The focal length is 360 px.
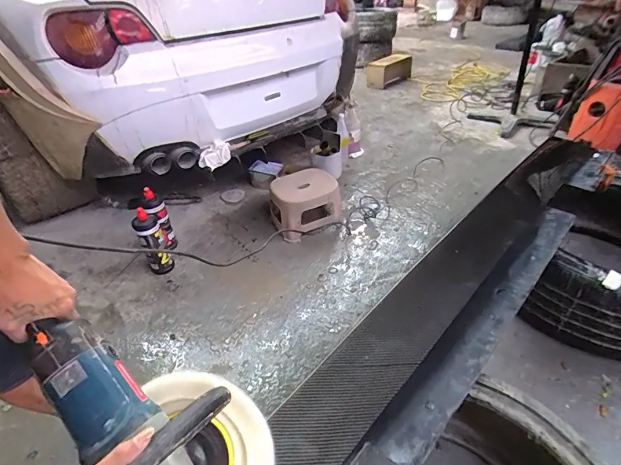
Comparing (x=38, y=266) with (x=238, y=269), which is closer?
(x=38, y=266)

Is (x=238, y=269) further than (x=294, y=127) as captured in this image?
No

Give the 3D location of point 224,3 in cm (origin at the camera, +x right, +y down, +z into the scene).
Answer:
(-33.8, -90.1, 141.0)

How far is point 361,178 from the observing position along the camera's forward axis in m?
1.963

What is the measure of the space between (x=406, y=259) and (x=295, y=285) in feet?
1.382

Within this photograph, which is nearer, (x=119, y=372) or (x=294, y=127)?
(x=119, y=372)

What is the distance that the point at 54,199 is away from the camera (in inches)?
64.58

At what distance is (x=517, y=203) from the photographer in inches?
41.40

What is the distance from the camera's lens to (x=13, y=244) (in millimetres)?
443

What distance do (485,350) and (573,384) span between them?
398 mm

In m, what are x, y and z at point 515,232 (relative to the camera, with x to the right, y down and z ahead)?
(0.565, -0.001, 0.990)

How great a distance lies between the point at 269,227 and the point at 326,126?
25.14 inches

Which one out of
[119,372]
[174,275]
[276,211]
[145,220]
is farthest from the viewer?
[276,211]

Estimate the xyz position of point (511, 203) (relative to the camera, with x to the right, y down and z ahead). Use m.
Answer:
(0.585, -0.084, 1.047)

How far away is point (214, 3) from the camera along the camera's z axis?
141.0 centimetres

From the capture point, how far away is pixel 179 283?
1.324 meters

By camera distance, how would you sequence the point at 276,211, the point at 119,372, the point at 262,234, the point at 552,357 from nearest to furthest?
the point at 119,372
the point at 552,357
the point at 276,211
the point at 262,234

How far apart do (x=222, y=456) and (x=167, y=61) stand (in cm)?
123.3

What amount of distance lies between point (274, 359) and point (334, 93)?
59.30 inches

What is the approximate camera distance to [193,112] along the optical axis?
4.498 feet

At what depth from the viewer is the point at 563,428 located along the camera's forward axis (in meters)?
0.635

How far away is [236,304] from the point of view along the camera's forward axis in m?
1.245

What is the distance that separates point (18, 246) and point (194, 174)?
140.3 centimetres
